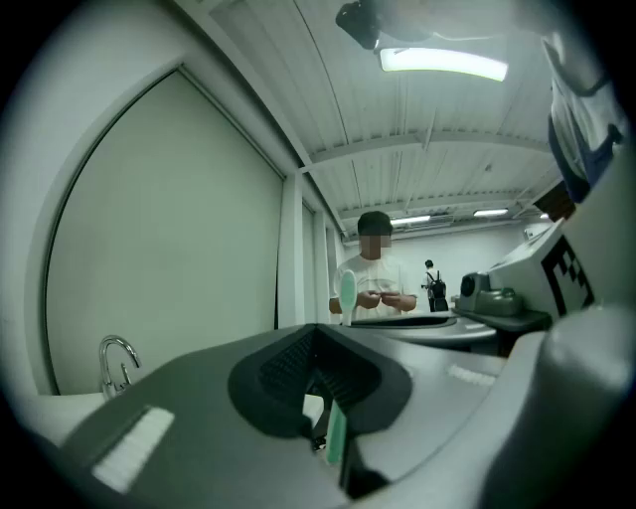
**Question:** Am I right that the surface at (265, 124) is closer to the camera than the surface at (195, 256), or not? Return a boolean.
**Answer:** False

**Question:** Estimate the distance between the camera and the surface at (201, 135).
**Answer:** Close to 0.68 m.

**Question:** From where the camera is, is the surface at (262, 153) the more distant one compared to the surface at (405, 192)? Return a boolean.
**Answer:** False

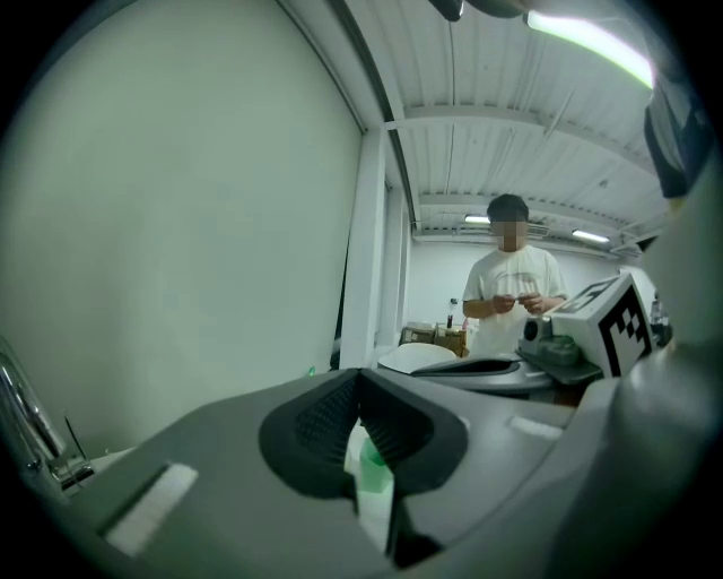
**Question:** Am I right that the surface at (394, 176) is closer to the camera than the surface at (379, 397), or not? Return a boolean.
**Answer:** False

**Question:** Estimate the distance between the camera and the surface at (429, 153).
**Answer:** Close to 1.74 m.

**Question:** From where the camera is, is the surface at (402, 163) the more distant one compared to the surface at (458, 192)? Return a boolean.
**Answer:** False

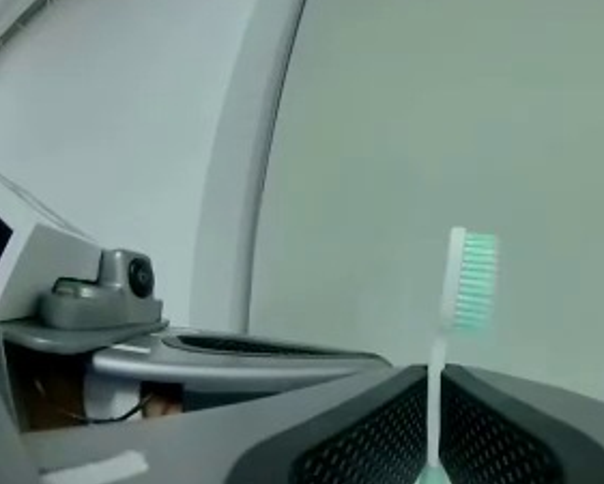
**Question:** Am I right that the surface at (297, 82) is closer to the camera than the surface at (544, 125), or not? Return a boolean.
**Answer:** False

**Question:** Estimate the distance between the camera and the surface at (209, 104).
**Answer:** Close to 0.76 m.

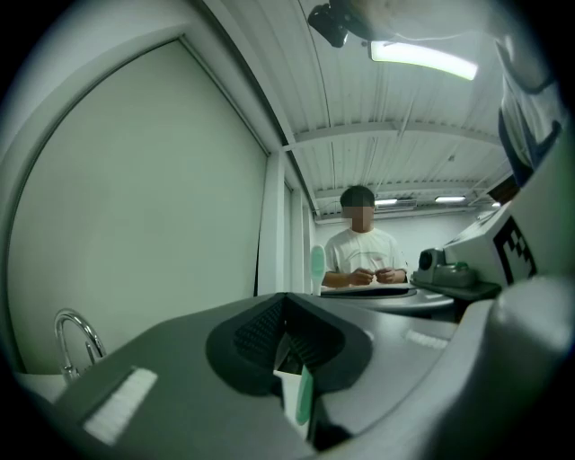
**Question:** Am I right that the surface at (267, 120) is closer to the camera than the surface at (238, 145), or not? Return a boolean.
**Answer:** False

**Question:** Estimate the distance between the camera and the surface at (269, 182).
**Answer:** Close to 1.53 m.

